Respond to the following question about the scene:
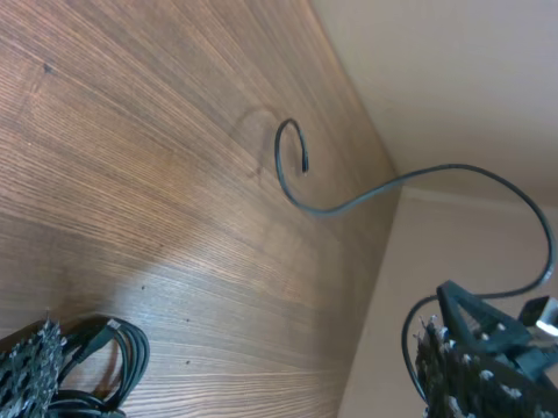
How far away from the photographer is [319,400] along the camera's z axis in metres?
0.805

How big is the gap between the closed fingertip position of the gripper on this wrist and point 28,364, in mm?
48

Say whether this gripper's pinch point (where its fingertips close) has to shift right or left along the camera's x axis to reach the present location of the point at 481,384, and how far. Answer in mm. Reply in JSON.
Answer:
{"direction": "right", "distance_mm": 48}

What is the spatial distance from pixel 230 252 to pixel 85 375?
205 mm

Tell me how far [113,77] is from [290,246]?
0.367 meters

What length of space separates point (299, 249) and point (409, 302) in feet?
1.534

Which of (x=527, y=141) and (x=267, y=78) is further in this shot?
(x=527, y=141)

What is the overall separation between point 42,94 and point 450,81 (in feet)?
1.810

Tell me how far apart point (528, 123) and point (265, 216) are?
44.7 centimetres

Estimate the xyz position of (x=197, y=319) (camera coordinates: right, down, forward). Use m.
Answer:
(-0.095, 0.128, 0.428)

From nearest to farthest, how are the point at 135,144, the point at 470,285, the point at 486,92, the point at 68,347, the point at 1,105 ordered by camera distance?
the point at 1,105 < the point at 68,347 < the point at 135,144 < the point at 486,92 < the point at 470,285

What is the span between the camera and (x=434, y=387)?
0.094 metres

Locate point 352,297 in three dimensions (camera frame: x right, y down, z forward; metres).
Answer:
(0.164, 0.201, 0.867)

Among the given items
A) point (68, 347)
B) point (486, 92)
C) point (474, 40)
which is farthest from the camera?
point (486, 92)

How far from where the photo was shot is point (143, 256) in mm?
347

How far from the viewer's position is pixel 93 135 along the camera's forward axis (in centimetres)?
28.5

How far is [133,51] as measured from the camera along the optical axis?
302 millimetres

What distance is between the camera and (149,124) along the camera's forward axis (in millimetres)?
327

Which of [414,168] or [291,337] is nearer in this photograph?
[291,337]

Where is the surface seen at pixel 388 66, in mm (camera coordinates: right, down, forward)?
(168, -220, 598)

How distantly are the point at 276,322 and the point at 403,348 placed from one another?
45.4 cm

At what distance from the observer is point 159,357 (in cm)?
38.8

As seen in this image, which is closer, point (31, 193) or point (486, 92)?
point (31, 193)

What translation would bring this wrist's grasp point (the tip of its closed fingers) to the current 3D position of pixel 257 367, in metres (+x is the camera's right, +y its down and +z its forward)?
(-0.024, 0.205, 0.470)

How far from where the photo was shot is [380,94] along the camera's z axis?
0.674 m

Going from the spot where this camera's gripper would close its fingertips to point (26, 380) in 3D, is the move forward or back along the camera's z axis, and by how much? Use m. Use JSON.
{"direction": "back", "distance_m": 0.019}

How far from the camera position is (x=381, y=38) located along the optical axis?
0.545 m
